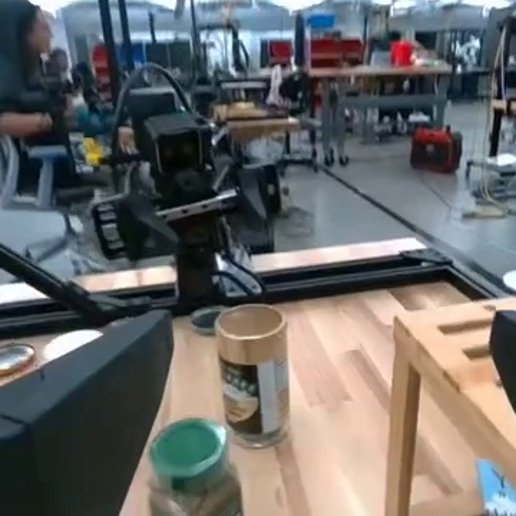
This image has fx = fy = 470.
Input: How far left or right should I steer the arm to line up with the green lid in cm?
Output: 6.6 centimetres left
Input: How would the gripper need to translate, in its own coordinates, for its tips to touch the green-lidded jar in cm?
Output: 6.0 centimetres left, 15.1 centimetres down and 9.6 centimetres forward
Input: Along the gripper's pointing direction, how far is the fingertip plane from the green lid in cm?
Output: 11.4 centimetres
